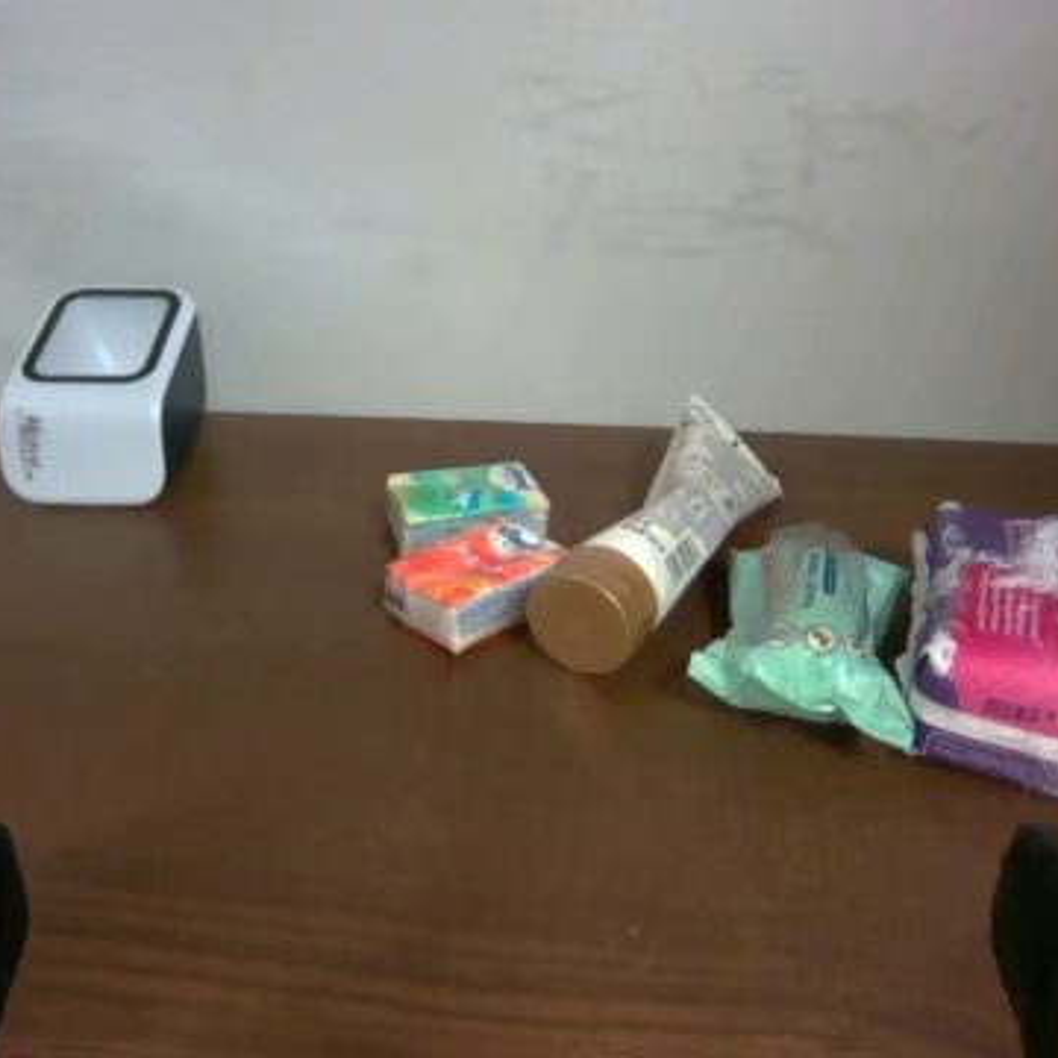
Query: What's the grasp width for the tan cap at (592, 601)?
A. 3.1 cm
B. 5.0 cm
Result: B
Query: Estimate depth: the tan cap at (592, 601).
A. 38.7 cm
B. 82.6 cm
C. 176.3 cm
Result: A
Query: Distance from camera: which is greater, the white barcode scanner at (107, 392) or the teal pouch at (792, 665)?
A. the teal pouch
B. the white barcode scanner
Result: B
